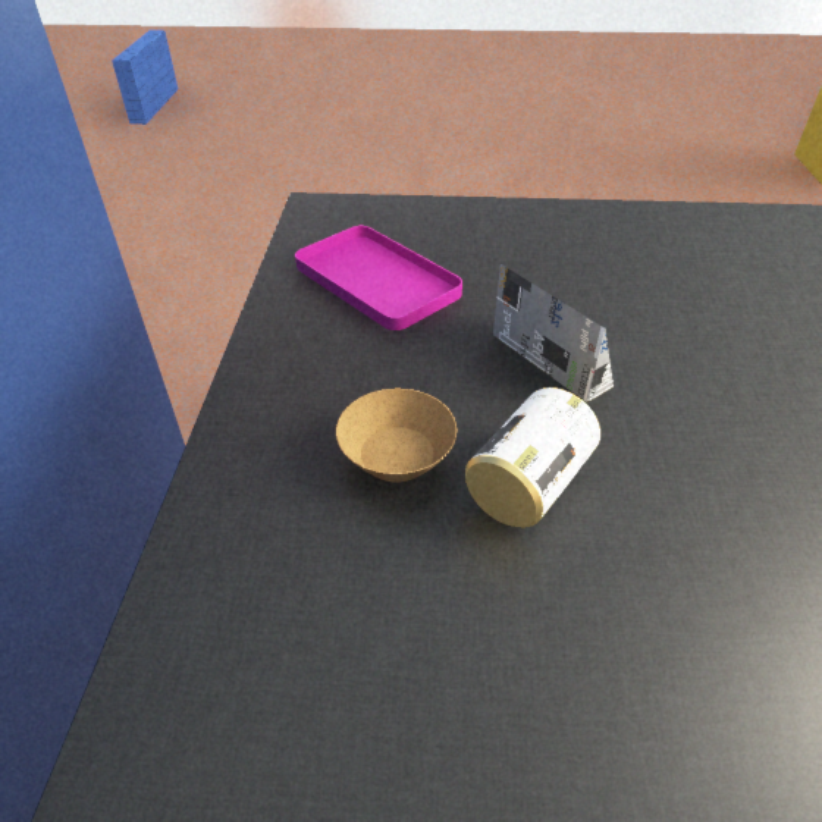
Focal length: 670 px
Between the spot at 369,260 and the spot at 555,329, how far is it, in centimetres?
30.9 centimetres.
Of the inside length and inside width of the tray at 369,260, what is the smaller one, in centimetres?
11.7 centimetres.
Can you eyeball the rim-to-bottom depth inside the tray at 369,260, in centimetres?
1.6 centimetres.
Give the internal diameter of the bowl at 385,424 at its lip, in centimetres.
10.6 centimetres.
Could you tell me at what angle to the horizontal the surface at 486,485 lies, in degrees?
90 deg.
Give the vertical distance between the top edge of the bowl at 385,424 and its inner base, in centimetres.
3.2 centimetres.
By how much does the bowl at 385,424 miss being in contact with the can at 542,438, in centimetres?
2.4 centimetres.
